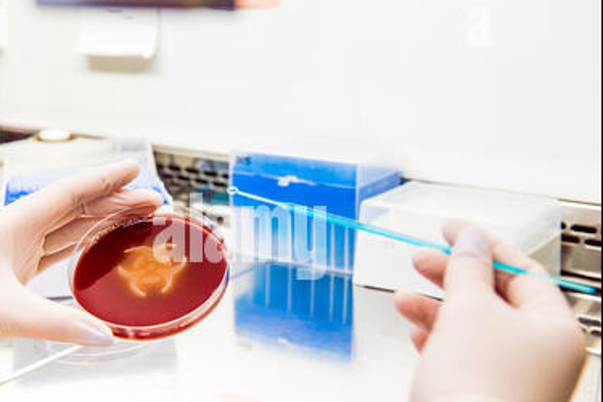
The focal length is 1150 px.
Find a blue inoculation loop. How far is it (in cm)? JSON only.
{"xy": [409, 238], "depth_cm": 55.9}
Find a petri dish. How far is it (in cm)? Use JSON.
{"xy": [150, 272], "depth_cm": 65.7}
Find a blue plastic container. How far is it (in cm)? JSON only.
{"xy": [306, 192], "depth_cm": 89.0}
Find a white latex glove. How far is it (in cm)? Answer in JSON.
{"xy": [492, 332], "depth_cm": 53.1}
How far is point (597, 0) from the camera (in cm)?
81.0
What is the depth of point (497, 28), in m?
0.861
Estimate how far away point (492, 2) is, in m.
0.859
